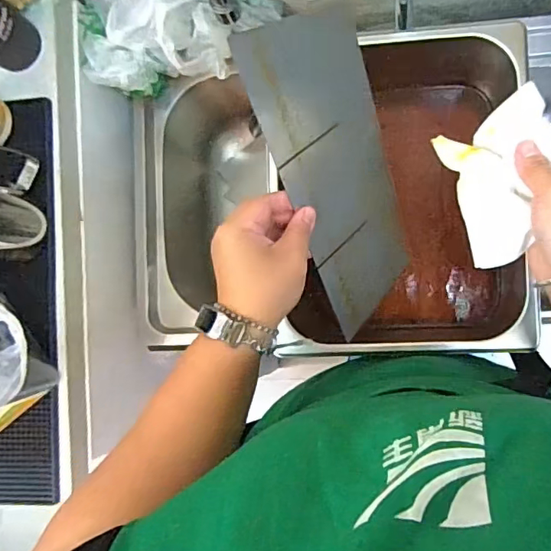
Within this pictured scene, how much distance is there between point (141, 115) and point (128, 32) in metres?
0.121

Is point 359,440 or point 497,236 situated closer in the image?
point 359,440

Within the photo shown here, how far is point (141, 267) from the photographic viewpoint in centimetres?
70.8

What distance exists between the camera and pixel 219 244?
38.1 cm

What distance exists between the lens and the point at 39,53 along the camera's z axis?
0.637 metres

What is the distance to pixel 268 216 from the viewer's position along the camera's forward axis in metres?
0.393

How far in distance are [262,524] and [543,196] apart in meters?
0.272

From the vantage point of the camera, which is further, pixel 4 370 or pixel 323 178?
pixel 4 370

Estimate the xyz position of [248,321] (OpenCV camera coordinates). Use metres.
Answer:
(-0.017, 0.033, 0.370)

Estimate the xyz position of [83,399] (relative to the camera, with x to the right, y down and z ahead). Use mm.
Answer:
(-215, 144, 623)

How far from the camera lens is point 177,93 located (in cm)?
71.0

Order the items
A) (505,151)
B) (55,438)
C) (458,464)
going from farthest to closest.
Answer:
(55,438)
(505,151)
(458,464)

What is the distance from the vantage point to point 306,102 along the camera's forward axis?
40.0cm

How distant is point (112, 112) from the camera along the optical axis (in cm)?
69.2

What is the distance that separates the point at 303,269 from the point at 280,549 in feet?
0.739

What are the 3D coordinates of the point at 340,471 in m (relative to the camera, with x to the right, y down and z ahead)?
(0.029, 0.086, 0.215)

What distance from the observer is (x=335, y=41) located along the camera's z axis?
15.98 inches

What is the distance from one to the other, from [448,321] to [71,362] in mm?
433

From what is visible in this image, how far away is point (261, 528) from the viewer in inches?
8.07

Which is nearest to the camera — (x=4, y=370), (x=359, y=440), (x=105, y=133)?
(x=359, y=440)

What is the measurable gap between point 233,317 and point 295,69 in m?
0.191

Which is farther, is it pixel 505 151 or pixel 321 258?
pixel 321 258

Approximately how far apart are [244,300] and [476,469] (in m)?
0.225
